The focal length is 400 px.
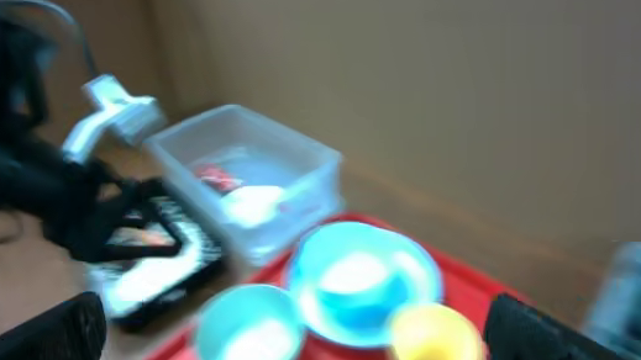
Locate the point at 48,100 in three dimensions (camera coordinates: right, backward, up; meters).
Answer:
(-0.577, -0.807, 0.169)

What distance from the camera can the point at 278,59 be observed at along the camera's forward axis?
757 mm

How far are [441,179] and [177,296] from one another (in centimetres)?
41.6

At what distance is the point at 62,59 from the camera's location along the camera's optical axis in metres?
0.792

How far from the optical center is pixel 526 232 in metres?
0.566

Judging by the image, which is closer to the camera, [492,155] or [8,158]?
[8,158]

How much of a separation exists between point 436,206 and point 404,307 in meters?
0.208

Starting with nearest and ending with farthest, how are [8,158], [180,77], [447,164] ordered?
[8,158]
[447,164]
[180,77]

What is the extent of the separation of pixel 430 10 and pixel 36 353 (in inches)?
21.03

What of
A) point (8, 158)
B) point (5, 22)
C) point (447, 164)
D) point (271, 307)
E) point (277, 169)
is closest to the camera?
point (5, 22)

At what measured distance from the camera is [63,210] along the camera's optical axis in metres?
0.265

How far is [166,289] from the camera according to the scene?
502mm

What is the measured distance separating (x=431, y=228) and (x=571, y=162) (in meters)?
0.205

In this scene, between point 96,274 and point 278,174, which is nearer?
point 96,274

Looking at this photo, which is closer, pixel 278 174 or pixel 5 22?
pixel 5 22

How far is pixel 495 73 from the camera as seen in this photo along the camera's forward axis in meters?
0.488

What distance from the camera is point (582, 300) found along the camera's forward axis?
19.47 inches

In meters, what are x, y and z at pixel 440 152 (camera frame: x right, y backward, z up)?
(0.176, -0.602, 0.041)

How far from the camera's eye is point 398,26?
54.7cm

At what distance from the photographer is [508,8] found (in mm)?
442

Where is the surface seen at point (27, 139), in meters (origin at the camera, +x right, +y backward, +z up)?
(-0.207, -0.269, 0.028)

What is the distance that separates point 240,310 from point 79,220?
0.260 m

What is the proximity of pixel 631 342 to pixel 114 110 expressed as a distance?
0.547m
